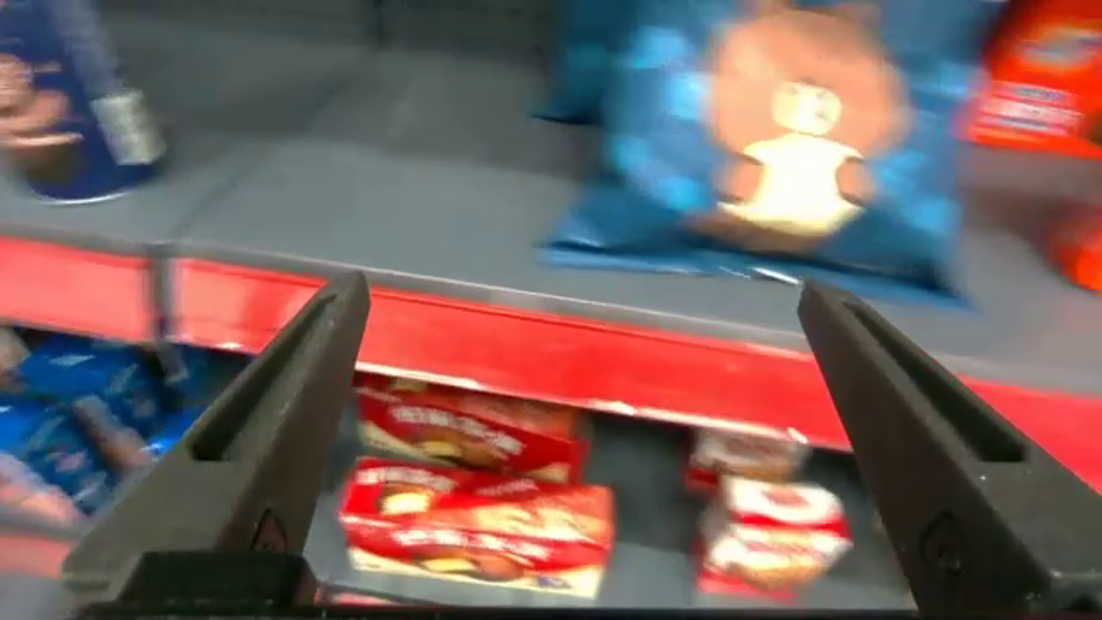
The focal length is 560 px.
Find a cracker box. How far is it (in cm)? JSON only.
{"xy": [453, 524], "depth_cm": 50.1}
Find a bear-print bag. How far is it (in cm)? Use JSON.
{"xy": [779, 173], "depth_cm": 25.0}
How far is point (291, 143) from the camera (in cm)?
34.5
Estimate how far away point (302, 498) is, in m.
0.088
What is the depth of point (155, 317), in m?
0.268
